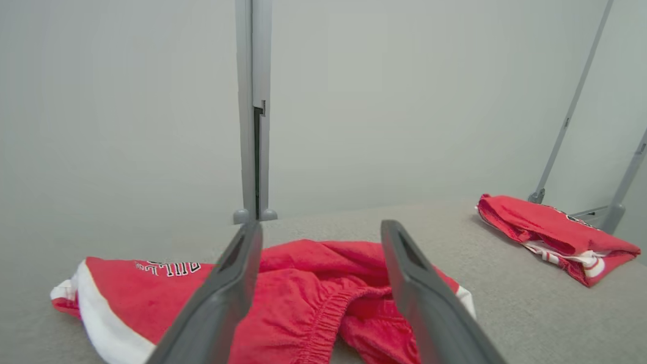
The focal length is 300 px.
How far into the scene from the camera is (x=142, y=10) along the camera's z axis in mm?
538

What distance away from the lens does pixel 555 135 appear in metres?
1.030

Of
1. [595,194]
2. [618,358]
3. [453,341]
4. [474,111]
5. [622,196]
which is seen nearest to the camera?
[453,341]

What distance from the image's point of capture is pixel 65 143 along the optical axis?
55.9 centimetres

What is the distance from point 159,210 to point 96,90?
0.263 m

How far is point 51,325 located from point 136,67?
0.479m

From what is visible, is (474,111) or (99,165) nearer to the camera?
(99,165)

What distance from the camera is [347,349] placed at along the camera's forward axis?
9.18 inches

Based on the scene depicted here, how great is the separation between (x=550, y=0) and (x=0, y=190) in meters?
1.334

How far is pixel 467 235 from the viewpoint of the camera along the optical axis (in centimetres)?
44.1

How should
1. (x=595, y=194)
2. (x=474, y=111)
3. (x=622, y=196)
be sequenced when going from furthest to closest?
(x=595, y=194) → (x=622, y=196) → (x=474, y=111)

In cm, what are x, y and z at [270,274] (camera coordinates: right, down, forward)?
(-4.4, 7.6, 24.4)

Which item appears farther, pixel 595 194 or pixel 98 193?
pixel 595 194

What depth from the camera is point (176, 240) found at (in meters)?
0.380

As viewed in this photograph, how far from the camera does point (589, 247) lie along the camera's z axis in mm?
388

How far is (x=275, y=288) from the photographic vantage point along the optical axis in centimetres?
22.7

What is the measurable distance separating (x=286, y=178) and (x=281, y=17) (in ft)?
1.120

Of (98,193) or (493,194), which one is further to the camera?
(493,194)

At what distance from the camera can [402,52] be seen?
2.392 feet

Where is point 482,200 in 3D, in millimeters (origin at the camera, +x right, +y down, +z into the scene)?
(257, 29, 481)

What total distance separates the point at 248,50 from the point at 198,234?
0.405 metres

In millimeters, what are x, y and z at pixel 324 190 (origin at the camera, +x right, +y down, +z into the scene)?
(1, 23, 798)

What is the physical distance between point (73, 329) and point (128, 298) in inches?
2.96
